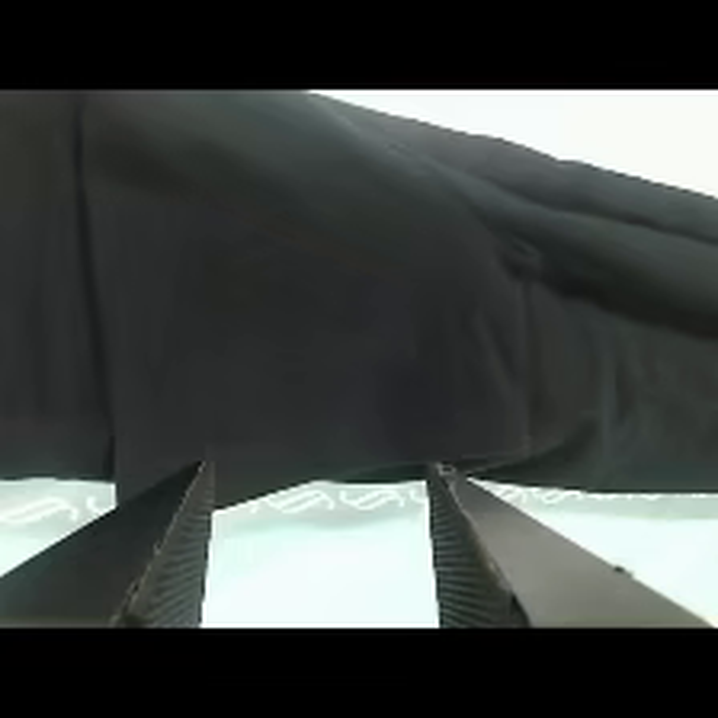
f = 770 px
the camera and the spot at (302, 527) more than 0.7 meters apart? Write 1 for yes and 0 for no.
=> 0
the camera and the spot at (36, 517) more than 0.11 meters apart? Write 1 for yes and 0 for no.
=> 1
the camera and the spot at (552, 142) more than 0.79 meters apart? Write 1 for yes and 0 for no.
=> 0
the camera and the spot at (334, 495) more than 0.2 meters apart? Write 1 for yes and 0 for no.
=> 1
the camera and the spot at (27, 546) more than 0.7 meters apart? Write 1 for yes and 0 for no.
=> 0
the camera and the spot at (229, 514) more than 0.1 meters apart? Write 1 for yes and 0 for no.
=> 1
